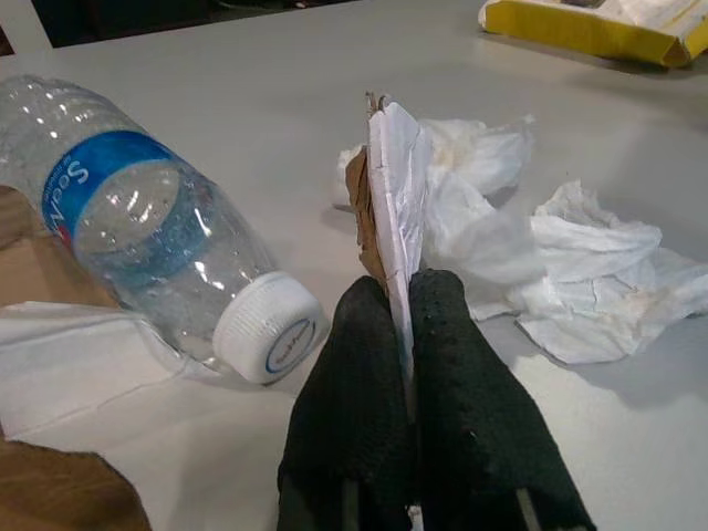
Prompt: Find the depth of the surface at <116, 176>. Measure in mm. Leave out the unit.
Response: 139

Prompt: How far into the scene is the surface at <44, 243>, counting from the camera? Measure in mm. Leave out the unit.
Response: 145

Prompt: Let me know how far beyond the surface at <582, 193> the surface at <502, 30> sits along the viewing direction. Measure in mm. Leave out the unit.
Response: 242

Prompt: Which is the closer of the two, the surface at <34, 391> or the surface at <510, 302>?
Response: surface at <34, 391>

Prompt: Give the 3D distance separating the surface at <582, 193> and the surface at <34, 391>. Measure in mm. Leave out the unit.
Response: 209

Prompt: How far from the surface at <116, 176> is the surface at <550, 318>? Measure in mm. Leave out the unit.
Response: 146

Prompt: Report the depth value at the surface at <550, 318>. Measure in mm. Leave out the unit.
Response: 145

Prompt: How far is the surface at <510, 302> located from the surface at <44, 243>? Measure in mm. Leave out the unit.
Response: 155

